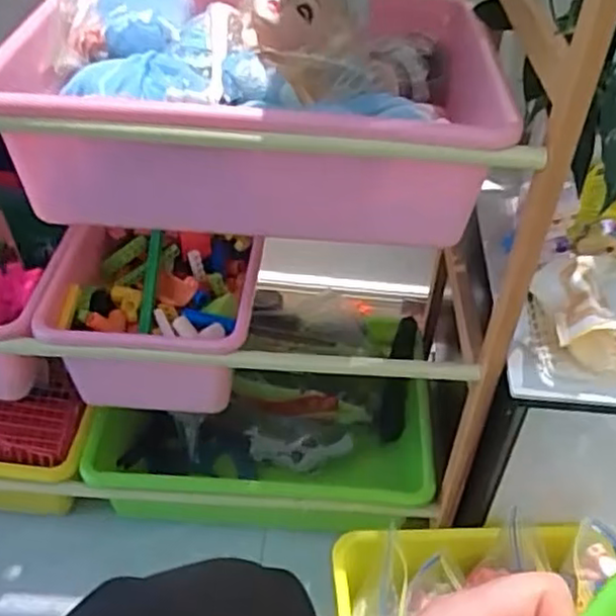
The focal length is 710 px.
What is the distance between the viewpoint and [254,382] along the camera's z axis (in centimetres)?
91.0

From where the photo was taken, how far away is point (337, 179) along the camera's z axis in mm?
507

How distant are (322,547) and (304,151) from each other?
0.52 meters

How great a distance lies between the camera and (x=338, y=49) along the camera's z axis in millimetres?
614

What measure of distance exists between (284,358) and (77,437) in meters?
0.28

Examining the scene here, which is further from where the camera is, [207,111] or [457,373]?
[457,373]

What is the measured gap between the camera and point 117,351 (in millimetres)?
630

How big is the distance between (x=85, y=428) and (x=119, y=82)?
0.41 meters

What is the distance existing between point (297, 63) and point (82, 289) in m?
0.29

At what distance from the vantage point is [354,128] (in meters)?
0.48

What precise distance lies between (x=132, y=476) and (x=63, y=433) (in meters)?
0.09

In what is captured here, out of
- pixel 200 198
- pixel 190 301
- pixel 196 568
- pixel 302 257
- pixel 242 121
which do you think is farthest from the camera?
pixel 302 257

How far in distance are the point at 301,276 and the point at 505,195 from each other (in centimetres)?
33.6

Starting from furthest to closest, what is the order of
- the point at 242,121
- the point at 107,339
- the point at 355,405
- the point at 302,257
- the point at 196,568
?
the point at 302,257, the point at 355,405, the point at 107,339, the point at 242,121, the point at 196,568

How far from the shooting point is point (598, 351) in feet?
1.91

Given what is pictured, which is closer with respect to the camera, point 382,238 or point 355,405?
point 382,238

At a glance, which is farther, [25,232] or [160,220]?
[25,232]

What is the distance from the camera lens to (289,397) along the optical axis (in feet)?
3.00

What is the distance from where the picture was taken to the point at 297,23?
60.5cm

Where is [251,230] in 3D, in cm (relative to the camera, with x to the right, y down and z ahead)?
(-4.4, -6.1, 55.5)

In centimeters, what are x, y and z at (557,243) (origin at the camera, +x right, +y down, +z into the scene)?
(24.3, -6.3, 68.0)

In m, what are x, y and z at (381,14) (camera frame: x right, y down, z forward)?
(0.072, -0.285, 0.686)

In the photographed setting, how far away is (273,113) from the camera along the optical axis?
0.47 meters
